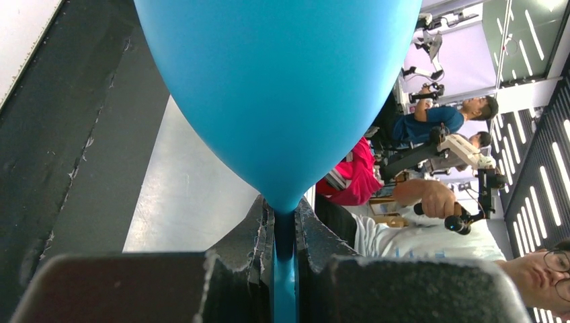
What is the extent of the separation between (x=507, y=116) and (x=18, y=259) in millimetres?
5462

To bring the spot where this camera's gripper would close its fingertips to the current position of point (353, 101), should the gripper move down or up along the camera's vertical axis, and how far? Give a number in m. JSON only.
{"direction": "up", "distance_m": 0.035}

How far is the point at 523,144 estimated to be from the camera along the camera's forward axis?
4.31 meters

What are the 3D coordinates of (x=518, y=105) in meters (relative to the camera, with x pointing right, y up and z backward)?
(3.166, 0.816, -3.970)

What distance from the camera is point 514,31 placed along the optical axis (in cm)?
332.8

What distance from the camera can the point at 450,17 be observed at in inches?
91.07

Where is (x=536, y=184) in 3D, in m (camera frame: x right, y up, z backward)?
(3.452, -0.282, -4.009)

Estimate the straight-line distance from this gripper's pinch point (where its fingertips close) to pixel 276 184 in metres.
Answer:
0.06

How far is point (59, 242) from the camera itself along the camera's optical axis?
0.25 metres

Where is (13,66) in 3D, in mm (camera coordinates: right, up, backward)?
(-223, 79, -232)

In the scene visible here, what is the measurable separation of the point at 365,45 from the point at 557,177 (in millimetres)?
4953

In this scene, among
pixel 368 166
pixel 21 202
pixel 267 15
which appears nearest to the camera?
pixel 267 15

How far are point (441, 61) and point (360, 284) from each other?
154.82 inches

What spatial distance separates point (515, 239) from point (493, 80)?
2.58 m

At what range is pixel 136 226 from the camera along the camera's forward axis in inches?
12.24

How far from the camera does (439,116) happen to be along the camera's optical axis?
2440mm

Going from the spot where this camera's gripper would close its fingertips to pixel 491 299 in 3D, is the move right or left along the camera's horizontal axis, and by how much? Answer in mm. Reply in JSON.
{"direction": "right", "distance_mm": 23}

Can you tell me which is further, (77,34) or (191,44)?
(77,34)

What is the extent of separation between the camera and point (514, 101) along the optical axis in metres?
3.95

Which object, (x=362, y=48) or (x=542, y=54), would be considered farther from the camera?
(x=542, y=54)

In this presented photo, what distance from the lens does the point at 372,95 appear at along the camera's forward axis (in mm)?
77

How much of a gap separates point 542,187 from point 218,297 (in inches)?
204.99

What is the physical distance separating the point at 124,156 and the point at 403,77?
3226mm

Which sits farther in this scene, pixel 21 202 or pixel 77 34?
pixel 77 34

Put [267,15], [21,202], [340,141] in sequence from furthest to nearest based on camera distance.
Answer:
[21,202]
[340,141]
[267,15]

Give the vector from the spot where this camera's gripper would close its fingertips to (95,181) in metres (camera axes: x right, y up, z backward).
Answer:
(-0.186, 0.002, -0.129)

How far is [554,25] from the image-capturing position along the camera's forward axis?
3.24 m
